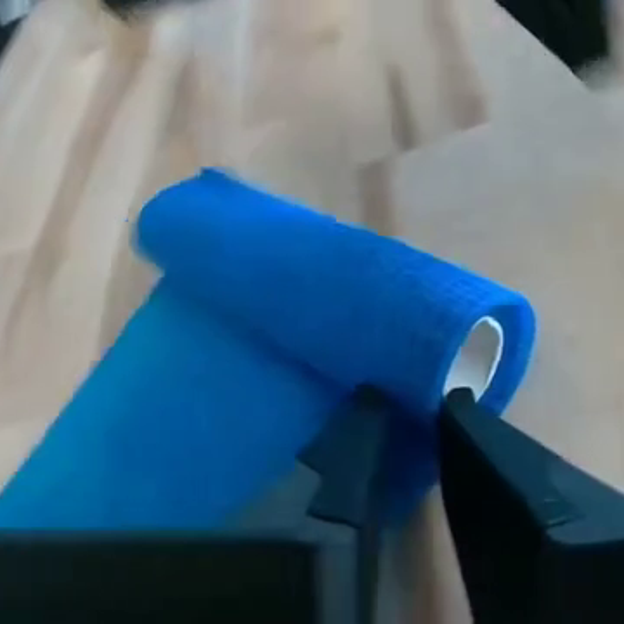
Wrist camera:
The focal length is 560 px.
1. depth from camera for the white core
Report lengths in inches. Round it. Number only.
4
